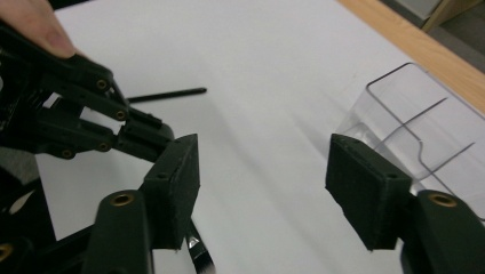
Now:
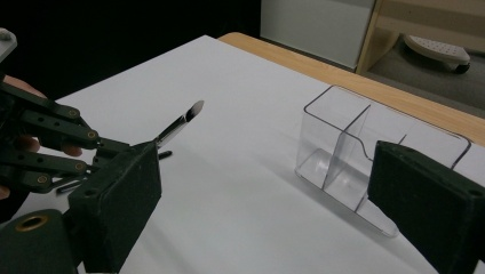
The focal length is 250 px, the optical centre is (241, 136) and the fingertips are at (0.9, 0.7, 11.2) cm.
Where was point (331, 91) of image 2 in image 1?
[405, 70]
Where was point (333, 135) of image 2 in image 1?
[390, 124]
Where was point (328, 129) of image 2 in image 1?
[387, 117]
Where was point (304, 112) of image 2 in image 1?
[366, 90]
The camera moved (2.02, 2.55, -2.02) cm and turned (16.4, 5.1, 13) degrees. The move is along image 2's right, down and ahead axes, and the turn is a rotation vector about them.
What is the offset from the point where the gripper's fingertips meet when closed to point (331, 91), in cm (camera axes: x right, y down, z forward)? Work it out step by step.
Match in image 1: (405, 70)
Lens distortion: small
With the camera's turn undone = (405, 70) rotated by (-16.4, -5.1, -13) degrees = (359, 115)
Disparity in x = 359 - 331 = 28 px
Pixels from centre = 359 - 241 = 118 px
Depth = (focal length × move right - pixels from centre × move ahead) / disparity = (250 × 2.02 - 118 × (-2.02)) / 28 = (505 - (-238.36)) / 28 = 743.36 / 28 = 26.5 cm
Right of the camera = (x - centre x) × depth / focal length = (331 - 241) × 26.5 / 250 = 9.5 cm
Down from the camera = (y - centre y) × depth / focal length = (91 - 136) × 26.5 / 250 = -4.8 cm
Offset = (right, down, depth) - fingertips = (9.5, -4.8, 26.5) - (0.9, 0.7, 11.2) = (8.6, -5.5, 15.3) cm
Between the fingers? no
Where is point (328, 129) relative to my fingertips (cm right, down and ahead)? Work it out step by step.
Match in image 1: (387, 117)
Lens distortion: small
With the camera's turn undone = (387, 117) rotated by (-16.4, -5.1, -13) degrees = (359, 159)
Disparity in x = 359 - 328 = 31 px
Pixels from centre = 359 - 241 = 118 px
Depth = (focal length × move right - pixels from centre × move ahead) / disparity = (250 × 2.02 - 118 × (-2.02)) / 31 = (505 - (-238.36)) / 31 = 743.36 / 31 = 24.0 cm
Right of the camera = (x - centre x) × depth / focal length = (328 - 241) × 24.0 / 250 = 8.4 cm
Down from the camera = (y - centre y) × depth / focal length = (129 - 136) × 24.0 / 250 = -0.7 cm
Offset = (right, down, depth) - fingertips = (8.4, -0.7, 24.0) - (0.9, 0.7, 11.2) = (7.5, -1.4, 12.8) cm
Between the fingers? no
